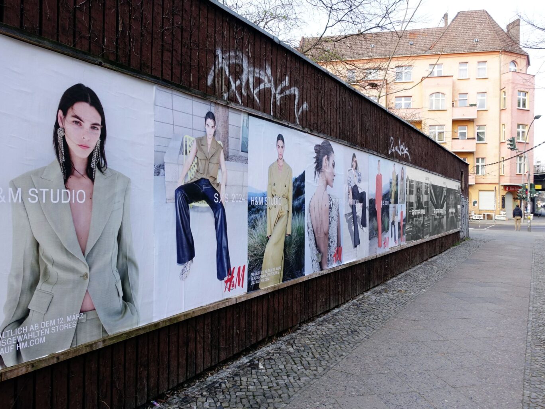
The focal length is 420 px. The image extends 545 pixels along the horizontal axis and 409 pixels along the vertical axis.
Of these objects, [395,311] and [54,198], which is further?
[395,311]

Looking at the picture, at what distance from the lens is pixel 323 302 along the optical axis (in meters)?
6.57

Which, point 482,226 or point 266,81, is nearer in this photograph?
point 266,81

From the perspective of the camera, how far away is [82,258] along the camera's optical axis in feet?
9.26

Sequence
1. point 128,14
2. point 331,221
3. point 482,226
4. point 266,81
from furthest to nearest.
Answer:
point 482,226 → point 331,221 → point 266,81 → point 128,14

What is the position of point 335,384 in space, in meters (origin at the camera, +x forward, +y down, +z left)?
(3.94, 1.70, -0.60)

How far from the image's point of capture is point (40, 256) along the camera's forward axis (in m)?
2.55

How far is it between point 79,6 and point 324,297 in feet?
16.9

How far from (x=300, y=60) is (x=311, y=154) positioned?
4.40 feet

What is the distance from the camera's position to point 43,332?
2.57 metres

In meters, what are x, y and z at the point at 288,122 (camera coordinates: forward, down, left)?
(5.55, -1.09, -0.22)

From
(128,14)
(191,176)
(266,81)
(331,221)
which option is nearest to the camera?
(128,14)

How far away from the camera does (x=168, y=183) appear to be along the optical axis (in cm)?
356

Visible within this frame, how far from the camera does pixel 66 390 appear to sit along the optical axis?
2782mm

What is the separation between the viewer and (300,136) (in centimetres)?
585

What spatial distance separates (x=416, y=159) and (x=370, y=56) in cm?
653

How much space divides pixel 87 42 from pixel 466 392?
4283 millimetres

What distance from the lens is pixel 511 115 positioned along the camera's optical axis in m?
43.1

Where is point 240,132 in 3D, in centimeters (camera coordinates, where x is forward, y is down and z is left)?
(455, -78, 35)

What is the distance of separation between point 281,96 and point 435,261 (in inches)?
384

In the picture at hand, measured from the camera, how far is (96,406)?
2990 millimetres

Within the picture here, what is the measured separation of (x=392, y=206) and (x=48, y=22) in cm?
855

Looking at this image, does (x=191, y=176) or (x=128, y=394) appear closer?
(x=128, y=394)
